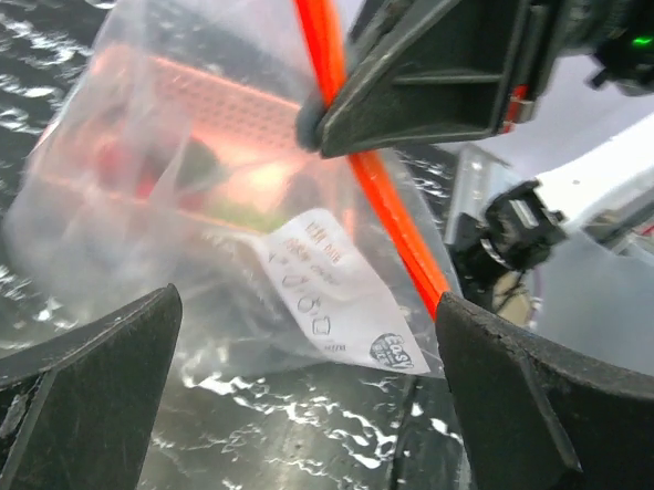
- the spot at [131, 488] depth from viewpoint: 11.1 cm
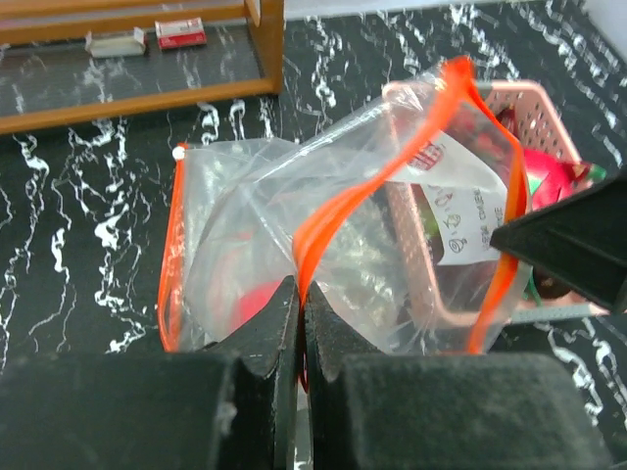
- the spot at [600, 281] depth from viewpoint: 19.1 cm
